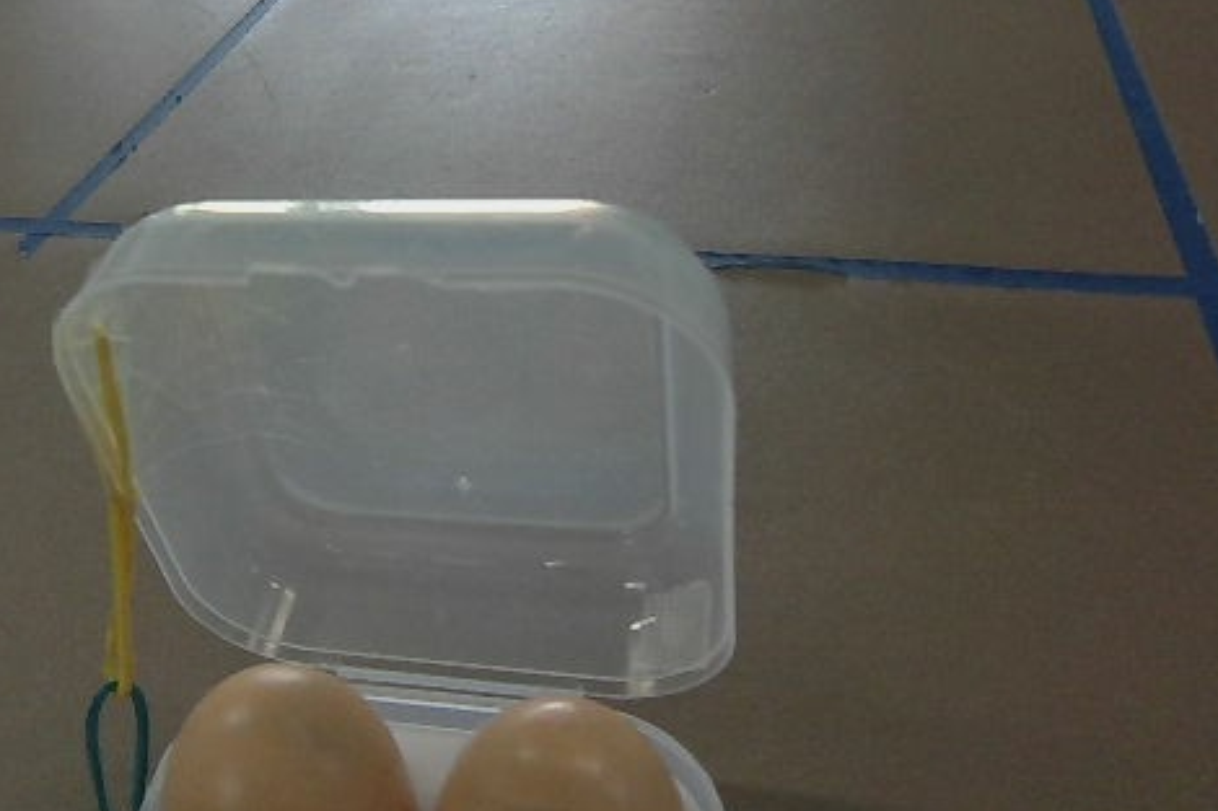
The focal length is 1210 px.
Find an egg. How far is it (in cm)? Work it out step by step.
Position in the image: (288, 807)
Edges: (164, 783), (408, 783)
Span in the image = 408 - 164 = 244 px
True span ≈ 4.0 cm
Distance = focal length · true span / span in the image = 1210 · 4.0 / 244 = 19.8 cm
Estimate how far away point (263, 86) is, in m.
0.563
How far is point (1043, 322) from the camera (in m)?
0.349
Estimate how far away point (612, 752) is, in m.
0.187
